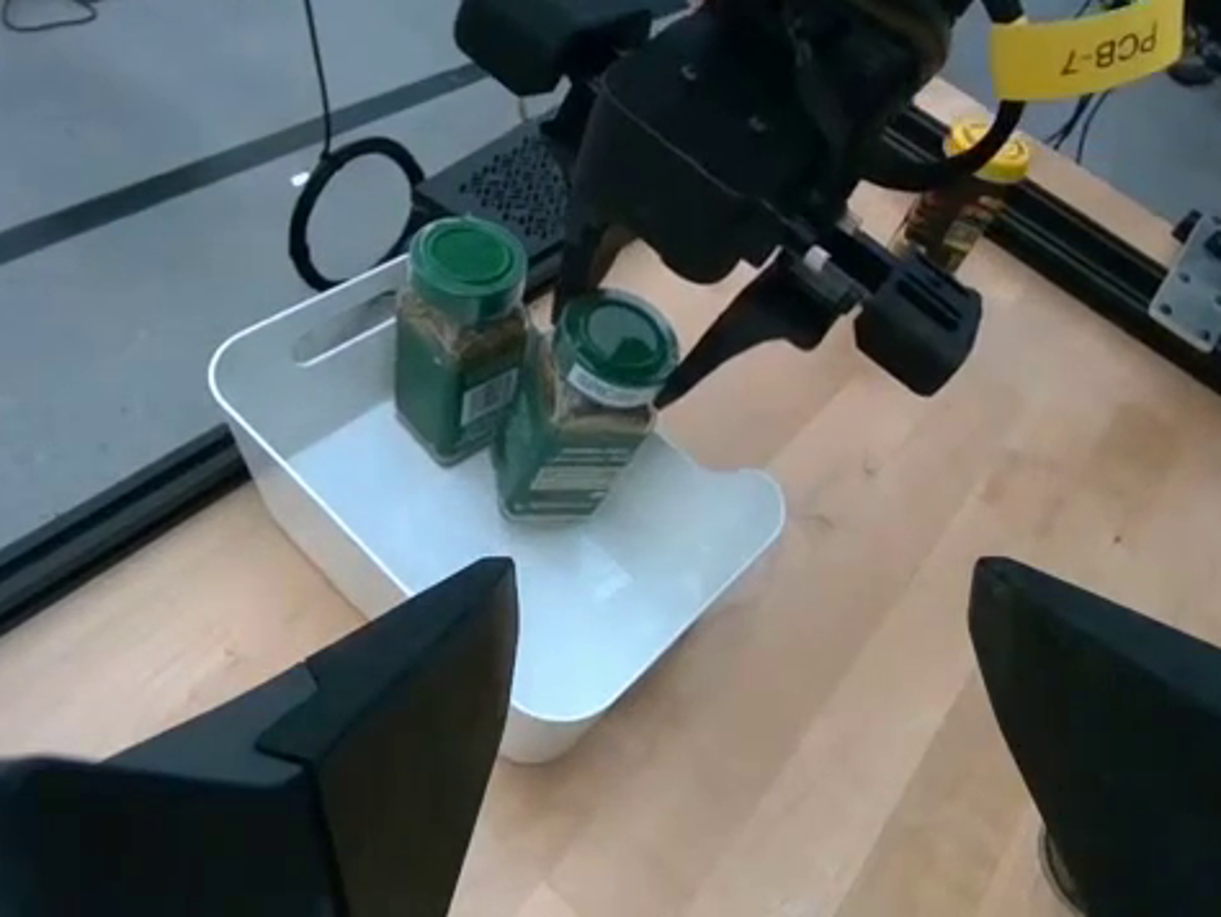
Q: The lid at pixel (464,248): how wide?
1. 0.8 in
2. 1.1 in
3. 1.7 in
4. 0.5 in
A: 3. 1.7 in
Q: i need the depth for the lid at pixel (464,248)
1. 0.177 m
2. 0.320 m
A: 2. 0.320 m
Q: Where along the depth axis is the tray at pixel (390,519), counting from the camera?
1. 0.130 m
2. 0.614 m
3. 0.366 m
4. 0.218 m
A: 3. 0.366 m
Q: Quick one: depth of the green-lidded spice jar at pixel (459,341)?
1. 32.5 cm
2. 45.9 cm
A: 1. 32.5 cm
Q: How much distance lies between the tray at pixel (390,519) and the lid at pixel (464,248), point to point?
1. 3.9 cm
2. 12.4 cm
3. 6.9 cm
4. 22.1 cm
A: 2. 12.4 cm
